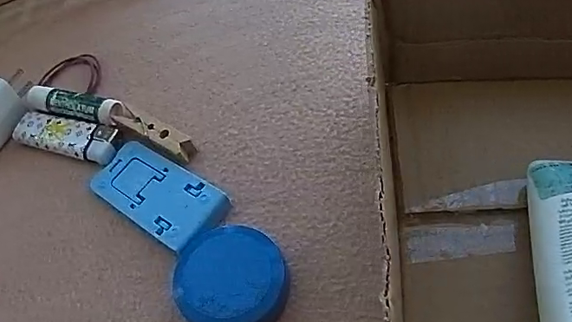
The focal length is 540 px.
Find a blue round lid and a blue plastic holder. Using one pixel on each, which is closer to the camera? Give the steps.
Blue round lid: pixel (232, 281), depth: about 22.4 cm
Blue plastic holder: pixel (159, 199), depth: about 26.3 cm
Comparison: 22.4 < 26.3
Answer: blue round lid
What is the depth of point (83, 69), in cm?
34.2
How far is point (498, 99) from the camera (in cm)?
24.6
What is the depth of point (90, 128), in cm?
29.6
